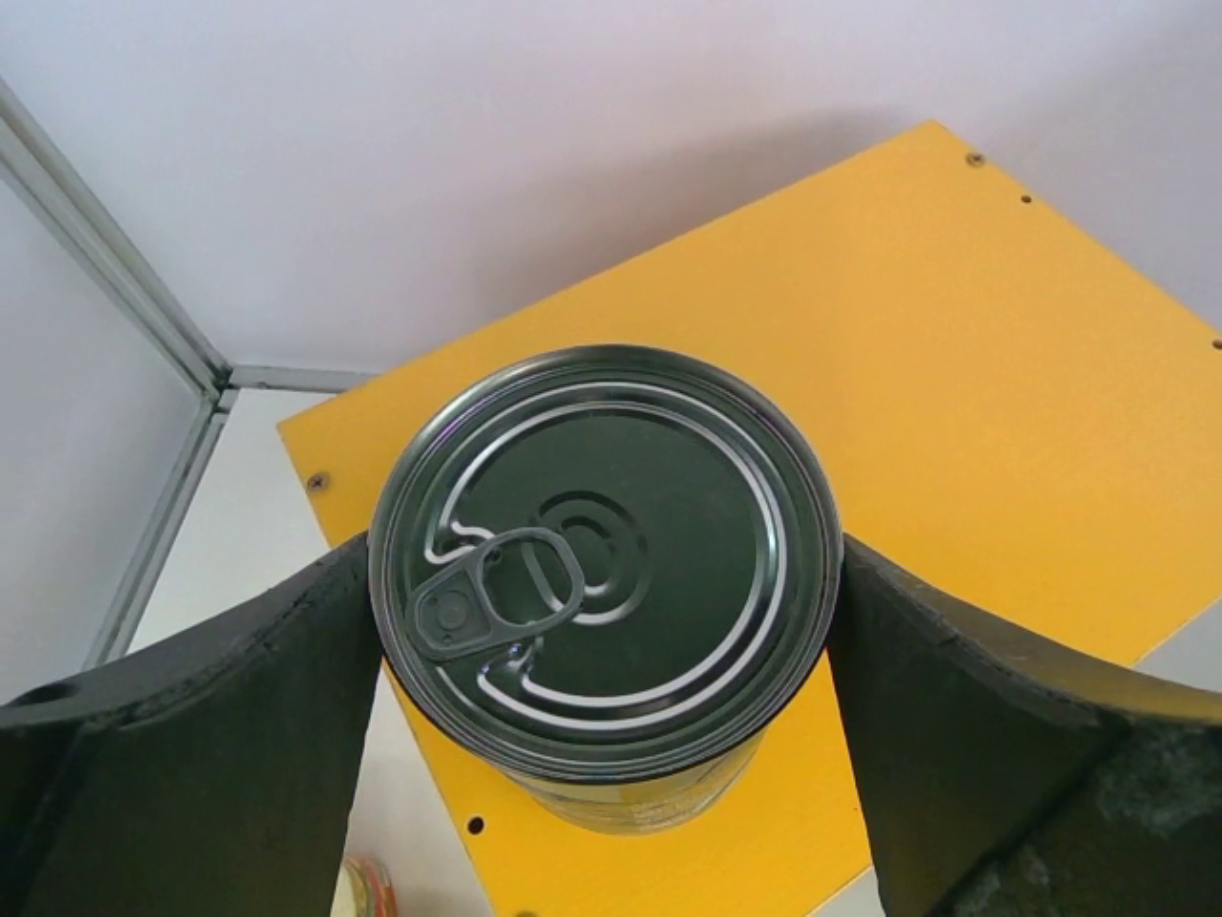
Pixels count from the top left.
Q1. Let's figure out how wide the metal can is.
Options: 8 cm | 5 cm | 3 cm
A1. 8 cm

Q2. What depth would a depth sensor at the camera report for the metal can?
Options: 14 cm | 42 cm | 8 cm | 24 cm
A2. 14 cm

